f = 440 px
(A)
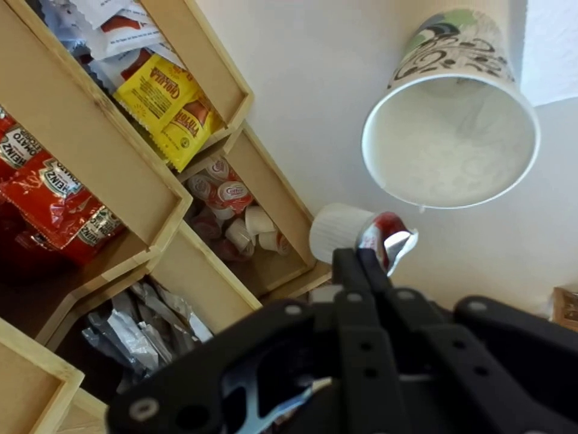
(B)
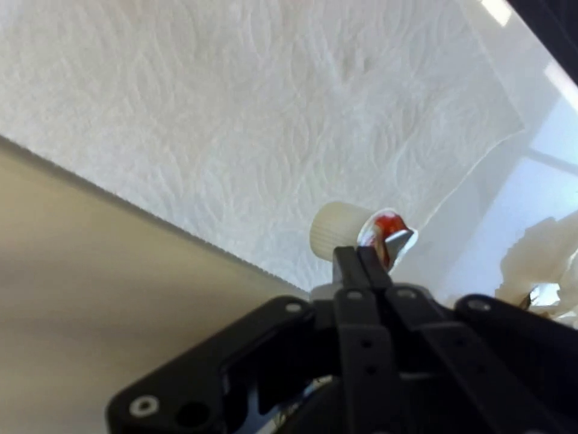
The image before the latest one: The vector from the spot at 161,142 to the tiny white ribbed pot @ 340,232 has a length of 197 millimeters.
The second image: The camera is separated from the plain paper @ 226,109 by 205 millimeters.
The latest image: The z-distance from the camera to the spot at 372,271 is 145 millimeters.
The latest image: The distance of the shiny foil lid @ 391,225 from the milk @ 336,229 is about 22 millimeters.
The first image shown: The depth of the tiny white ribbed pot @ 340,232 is 180 millimeters.
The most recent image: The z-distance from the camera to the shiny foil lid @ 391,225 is 175 millimeters.
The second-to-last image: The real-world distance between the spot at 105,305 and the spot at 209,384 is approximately 261 millimeters.
